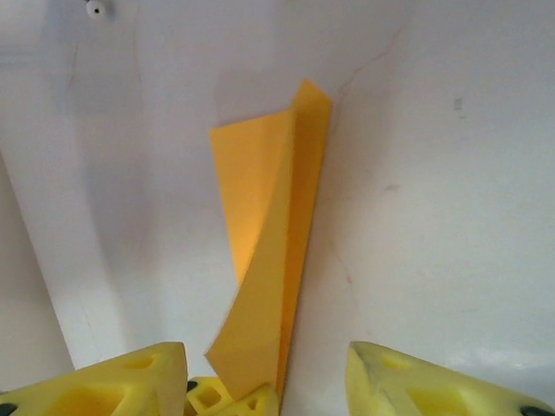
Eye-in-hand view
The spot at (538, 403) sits 2.6 in from the camera.
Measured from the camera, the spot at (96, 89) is 12.5 in away.
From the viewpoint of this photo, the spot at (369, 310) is 6.6 in away.
